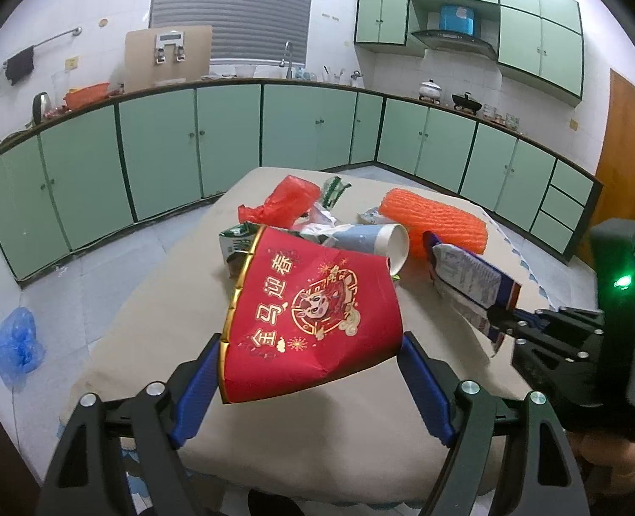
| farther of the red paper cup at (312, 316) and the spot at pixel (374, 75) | the spot at pixel (374, 75) |
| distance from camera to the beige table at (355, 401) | 0.17 m |
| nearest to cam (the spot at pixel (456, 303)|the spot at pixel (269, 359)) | the spot at pixel (269, 359) |
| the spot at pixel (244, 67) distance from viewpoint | 1.17 m |
